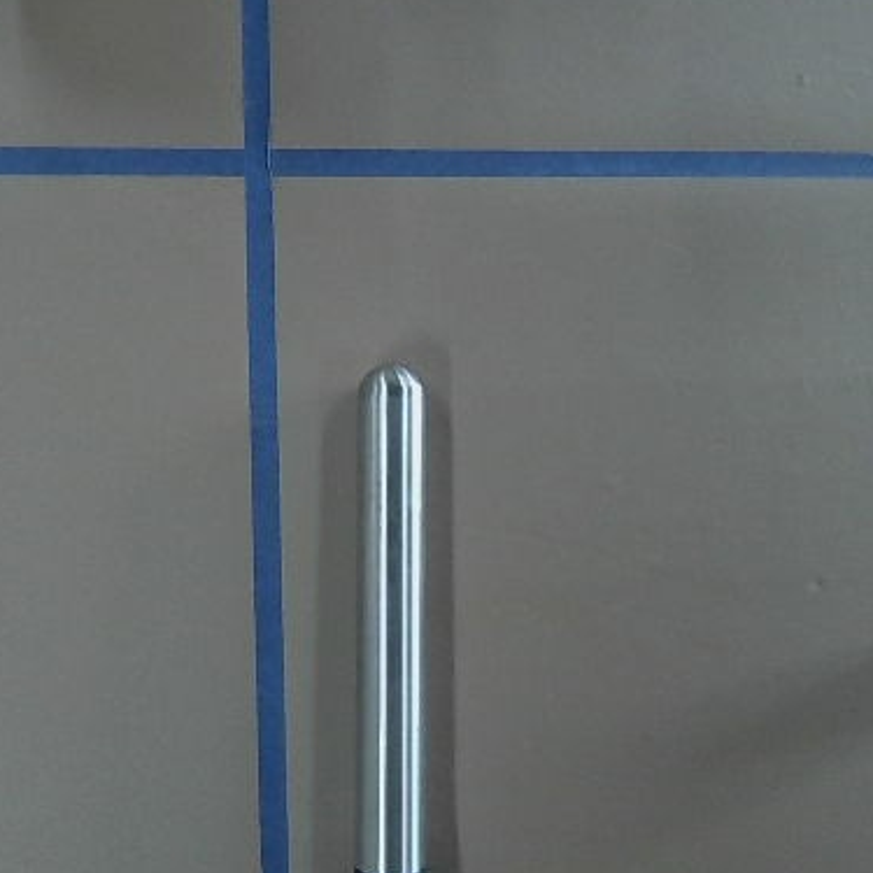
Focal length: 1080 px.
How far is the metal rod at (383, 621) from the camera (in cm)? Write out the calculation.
Actual size ≈ 2.0 cm
Edges: (362, 621), (420, 621)
Size in pixels = 420 − 362 = 58 px
Distance = focal length × actual size / size in pixels = 1080 × 2.0 / 58 = 37.2 cm
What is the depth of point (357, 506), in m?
0.38
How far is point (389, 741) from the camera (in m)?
0.37
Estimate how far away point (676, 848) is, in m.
0.40
